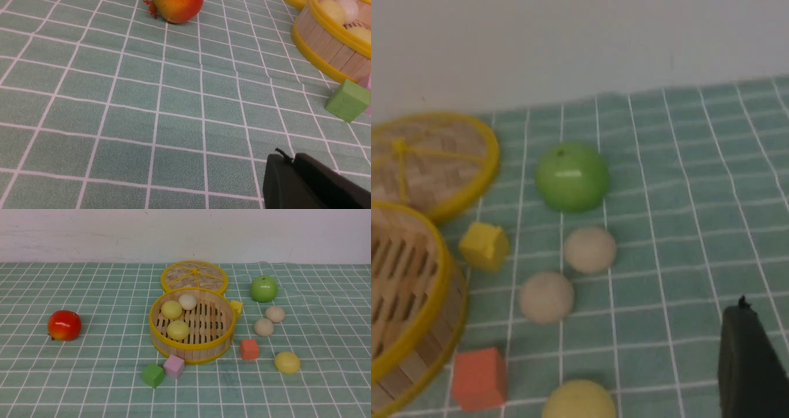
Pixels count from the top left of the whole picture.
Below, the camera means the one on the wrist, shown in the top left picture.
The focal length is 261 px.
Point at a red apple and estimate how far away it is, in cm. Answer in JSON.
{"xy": [176, 10], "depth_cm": 35.1}
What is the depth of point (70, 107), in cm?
23.4
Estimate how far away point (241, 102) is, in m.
0.301
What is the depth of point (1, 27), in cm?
28.1
